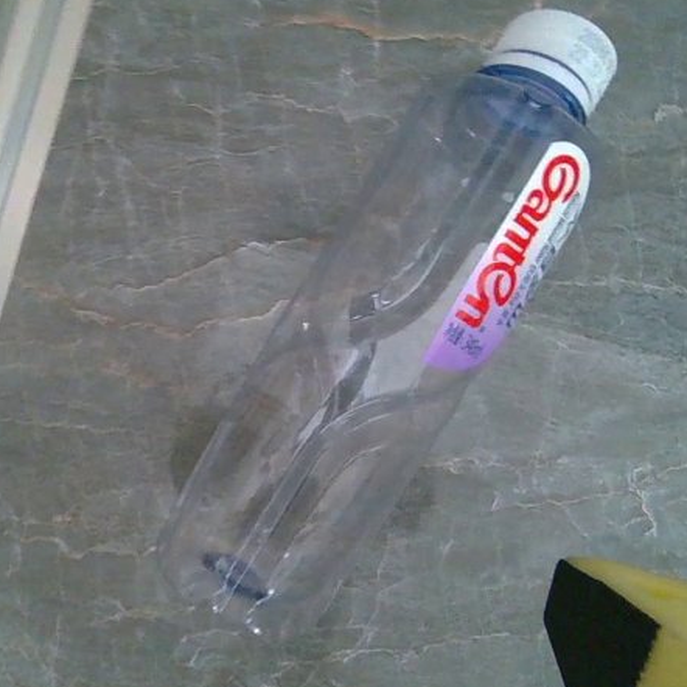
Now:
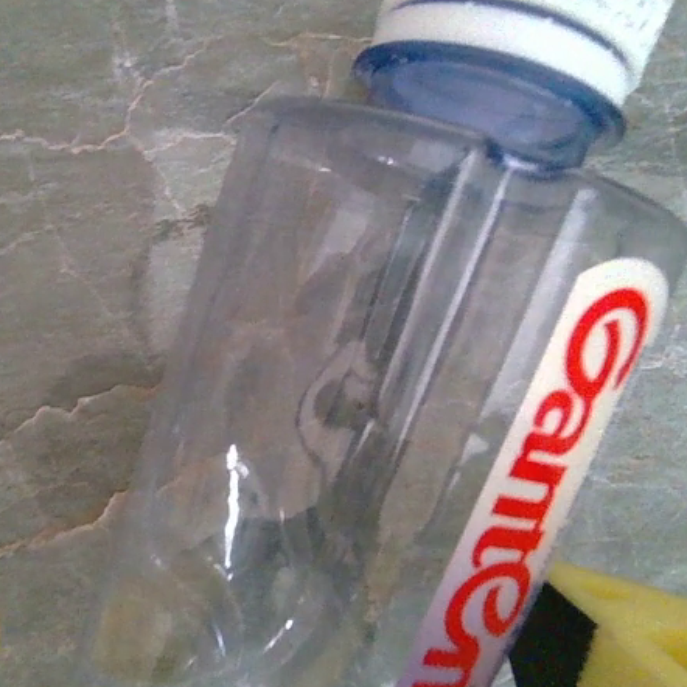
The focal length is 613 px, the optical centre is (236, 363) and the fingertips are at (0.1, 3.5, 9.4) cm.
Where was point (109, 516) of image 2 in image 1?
[274, 313]
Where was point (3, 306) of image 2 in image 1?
[247, 182]
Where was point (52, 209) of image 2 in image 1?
[288, 136]
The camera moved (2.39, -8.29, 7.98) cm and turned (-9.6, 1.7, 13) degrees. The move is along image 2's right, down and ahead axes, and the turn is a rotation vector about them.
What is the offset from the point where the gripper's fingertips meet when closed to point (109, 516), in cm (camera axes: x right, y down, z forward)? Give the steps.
Match in image 1: (274, 313)
Lens distortion: small
Corrected for the turn = (274, 313) rotated by (9.6, -1.7, -13) degrees = (232, 203)
Disparity in y = 203 - 516 = -313 px
Pixels from centre = 203 - 363 = -160 px
Depth = (focal length · move down - pixels from centre · move ahead) / disparity = (613 · (-8.29) - (-160) · 7.98) / (-313) = (-5081.77 - (-1276.8)) / (-313) = -3804.97 / (-313) = 12.2 cm
Right of the camera = (x - centre x) · depth / focal length = (109 - 236) · 12.2 / 613 = -2.5 cm
Down from the camera = (y - centre y) · depth / focal length = (516 - 363) · 12.2 / 613 = 3.0 cm
Offset = (right, down, depth) - fingertips = (-2.5, 3.0, 12.2) - (0.1, 3.5, 9.4) = (-2.6, -0.5, 2.8) cm
Between the fingers? no
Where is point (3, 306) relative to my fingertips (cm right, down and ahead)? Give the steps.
Match in image 1: (247, 182)
Lens distortion: small
Corrected for the turn = (247, 182) rotated by (9.6, -1.7, -13) degrees = (173, 69)
Disparity in y = 69 - 306 = -237 px
Pixels from centre = 69 - 363 = -294 px
Depth = (focal length · move down - pixels from centre · move ahead) / disparity = (613 · (-8.29) - (-294) · 7.98) / (-237) = (-5081.77 - (-2346.12)) / (-237) = -2735.65 / (-237) = 11.5 cm
Right of the camera = (x - centre x) · depth / focal length = (3 - 236) · 11.5 / 613 = -4.4 cm
Down from the camera = (y - centre y) · depth / focal length = (306 - 363) · 11.5 / 613 = -1.1 cm
Offset = (right, down, depth) - fingertips = (-4.4, -1.1, 11.5) - (0.1, 3.5, 9.4) = (-4.5, -4.6, 2.1) cm
Between the fingers? no
